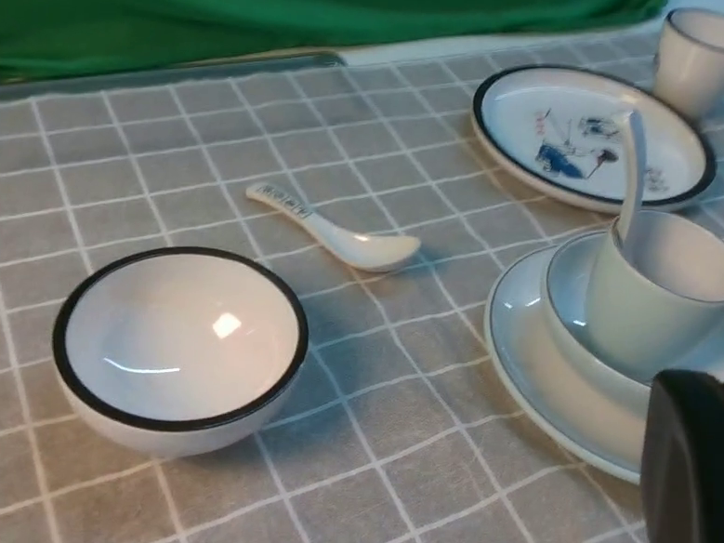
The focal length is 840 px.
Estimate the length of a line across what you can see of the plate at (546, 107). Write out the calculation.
True size ≈ 18.8 cm
Edge pixels: (473, 101), (712, 181)
Size in pixels = √((712 - 473)² + (181 - 101)²) = 252 px
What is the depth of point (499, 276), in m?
0.497
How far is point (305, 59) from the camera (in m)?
0.692
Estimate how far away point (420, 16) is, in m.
0.753
